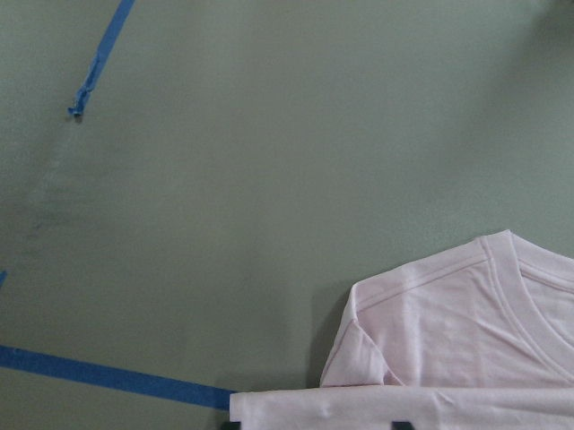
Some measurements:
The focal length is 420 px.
distance the point at column 109, row 177 to the point at column 91, row 199 (mm) = 18
nearer item, the point at column 202, row 363 vs the point at column 7, row 89 = point at column 202, row 363
distance from camera to the point at column 109, row 177 (mm) = 262
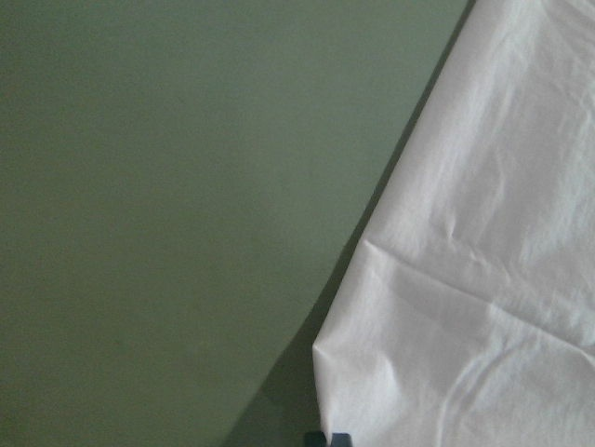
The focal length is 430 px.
distance the point at column 7, row 372 to the point at column 21, row 326 (mm) = 20
distance from camera to the point at column 220, row 193 (mm) = 198
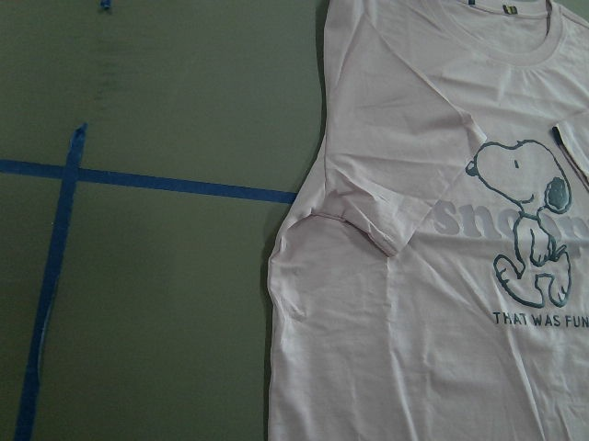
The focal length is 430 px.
distance the point at column 351, row 75 to the point at column 68, row 421 (mm) = 357
distance from camera to the point at column 195, row 24 (mm) = 377
